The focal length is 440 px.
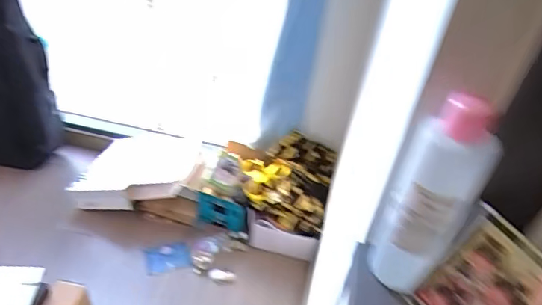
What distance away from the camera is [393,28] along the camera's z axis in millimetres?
1132

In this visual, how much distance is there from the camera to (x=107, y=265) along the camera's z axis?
146.6 cm

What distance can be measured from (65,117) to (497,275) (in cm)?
170.0

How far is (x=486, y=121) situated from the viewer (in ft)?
1.464

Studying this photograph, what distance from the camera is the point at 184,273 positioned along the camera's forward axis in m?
1.451

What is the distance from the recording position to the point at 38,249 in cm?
148.6

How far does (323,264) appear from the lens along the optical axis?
1.494 meters

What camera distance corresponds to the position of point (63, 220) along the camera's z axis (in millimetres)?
1541

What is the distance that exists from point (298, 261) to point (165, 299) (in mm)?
464

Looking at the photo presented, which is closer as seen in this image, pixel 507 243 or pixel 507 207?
pixel 507 243

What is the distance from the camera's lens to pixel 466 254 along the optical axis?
50.3cm

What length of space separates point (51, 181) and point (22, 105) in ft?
0.928

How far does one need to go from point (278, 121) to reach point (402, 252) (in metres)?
1.284

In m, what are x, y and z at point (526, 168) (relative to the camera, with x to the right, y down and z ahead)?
(0.316, 0.020, 0.541)

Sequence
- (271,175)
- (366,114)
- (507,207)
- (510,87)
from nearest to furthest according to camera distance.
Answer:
(510,87)
(507,207)
(366,114)
(271,175)

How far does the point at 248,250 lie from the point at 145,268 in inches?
13.96

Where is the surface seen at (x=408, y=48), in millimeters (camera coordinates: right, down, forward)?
(370, -277, 1195)

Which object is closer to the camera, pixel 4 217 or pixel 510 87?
pixel 510 87

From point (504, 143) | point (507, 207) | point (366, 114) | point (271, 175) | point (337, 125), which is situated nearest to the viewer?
point (504, 143)

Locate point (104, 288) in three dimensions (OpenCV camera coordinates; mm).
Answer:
(-549, 448, 1426)

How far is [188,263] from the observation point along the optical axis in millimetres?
1464

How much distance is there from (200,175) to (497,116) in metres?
1.171

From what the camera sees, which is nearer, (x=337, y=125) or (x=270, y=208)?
(x=270, y=208)
